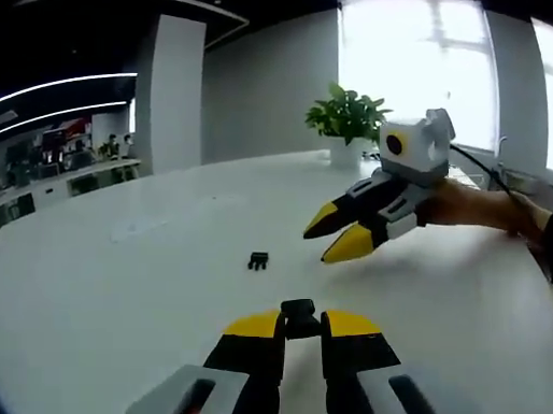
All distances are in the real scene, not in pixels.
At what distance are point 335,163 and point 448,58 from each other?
1946 mm

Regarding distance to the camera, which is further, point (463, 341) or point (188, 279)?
point (188, 279)

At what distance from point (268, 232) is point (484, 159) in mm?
2314

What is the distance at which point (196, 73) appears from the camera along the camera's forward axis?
2571 millimetres

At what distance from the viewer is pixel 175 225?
34.7 cm

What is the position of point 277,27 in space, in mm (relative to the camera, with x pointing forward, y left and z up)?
(2339, 50, 2385)

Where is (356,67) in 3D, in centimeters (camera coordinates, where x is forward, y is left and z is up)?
(200.1, -82.9, 150.9)

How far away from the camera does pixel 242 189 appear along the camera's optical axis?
560 mm

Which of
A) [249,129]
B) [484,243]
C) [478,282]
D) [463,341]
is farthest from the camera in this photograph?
[249,129]

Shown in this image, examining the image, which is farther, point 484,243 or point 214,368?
point 484,243

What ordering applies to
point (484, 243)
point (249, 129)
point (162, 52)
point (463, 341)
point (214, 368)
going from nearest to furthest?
point (214, 368)
point (463, 341)
point (484, 243)
point (162, 52)
point (249, 129)

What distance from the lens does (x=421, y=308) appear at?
157 millimetres

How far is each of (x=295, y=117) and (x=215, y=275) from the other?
2618 millimetres

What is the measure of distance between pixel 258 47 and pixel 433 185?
325.4cm

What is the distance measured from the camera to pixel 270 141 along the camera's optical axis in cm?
286.0

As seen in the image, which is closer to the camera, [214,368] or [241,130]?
[214,368]

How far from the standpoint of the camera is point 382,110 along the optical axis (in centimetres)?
83.8

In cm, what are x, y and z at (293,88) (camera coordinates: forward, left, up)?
(247.5, -17.9, 142.2)

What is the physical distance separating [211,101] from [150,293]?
146.54 inches

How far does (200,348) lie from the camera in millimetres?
133

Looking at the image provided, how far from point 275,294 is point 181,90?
305.4cm

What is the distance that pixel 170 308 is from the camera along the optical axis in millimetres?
171

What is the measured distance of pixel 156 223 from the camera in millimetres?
352
